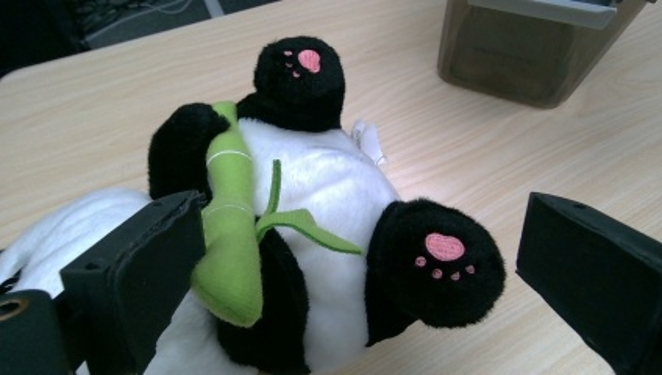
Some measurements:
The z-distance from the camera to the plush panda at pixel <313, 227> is 5.0 inches.
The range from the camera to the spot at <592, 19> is 8.7 inches.
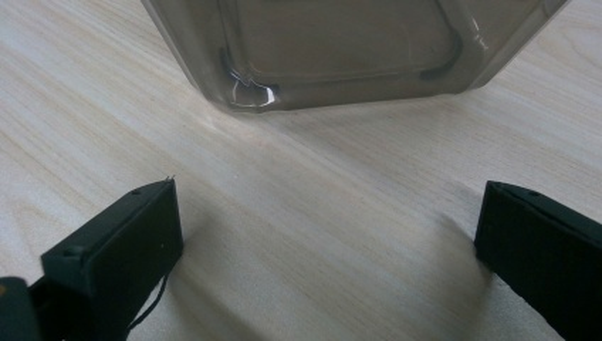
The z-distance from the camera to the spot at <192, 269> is 3.9 inches.
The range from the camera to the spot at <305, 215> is 4.2 inches.
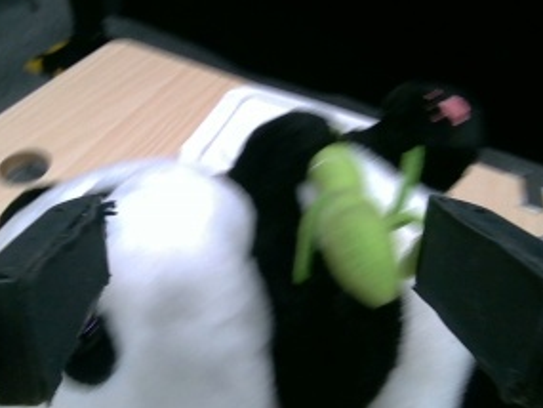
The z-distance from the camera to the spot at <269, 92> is 19.5 inches.
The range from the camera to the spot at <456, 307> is 3.5 inches.
